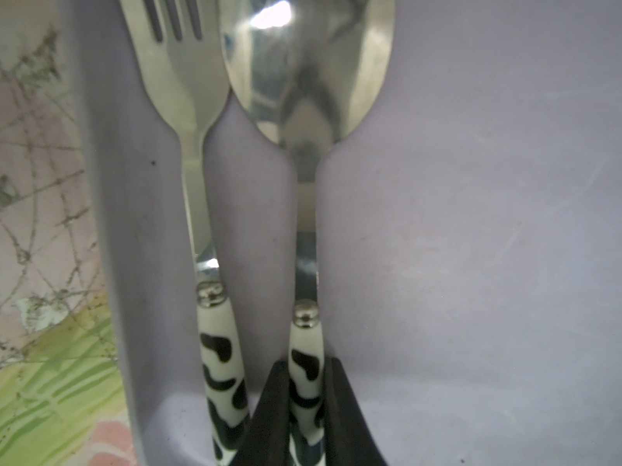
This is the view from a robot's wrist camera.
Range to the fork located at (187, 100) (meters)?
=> It's about 0.067 meters away.
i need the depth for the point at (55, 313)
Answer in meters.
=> It's roughly 0.094 meters from the lens.
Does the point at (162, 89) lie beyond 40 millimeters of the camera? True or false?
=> true
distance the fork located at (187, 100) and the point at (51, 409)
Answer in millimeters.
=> Around 134 millimeters.
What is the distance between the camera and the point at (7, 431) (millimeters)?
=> I'd estimate 113 millimeters.
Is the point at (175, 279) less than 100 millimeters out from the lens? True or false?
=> true
